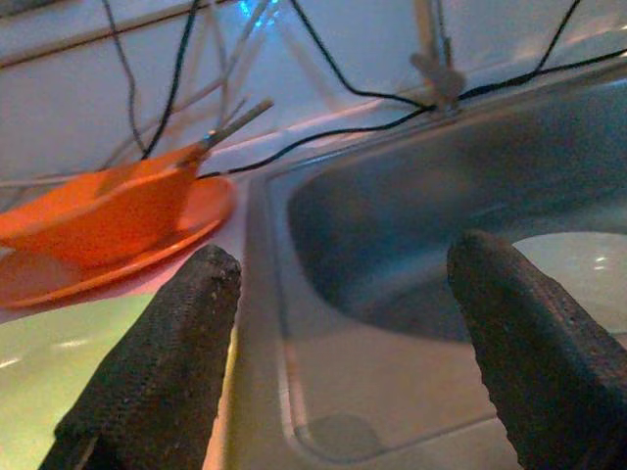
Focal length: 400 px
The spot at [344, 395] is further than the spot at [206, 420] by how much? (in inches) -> roughly 2.6 in
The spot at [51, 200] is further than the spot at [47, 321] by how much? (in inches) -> roughly 5.5 in
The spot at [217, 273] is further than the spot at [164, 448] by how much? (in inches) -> roughly 1.0 in
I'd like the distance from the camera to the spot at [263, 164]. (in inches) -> roughly 20.4 in
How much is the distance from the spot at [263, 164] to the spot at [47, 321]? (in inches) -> roughly 13.0 in
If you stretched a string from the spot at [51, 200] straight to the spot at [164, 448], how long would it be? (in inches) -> roughly 15.8 in
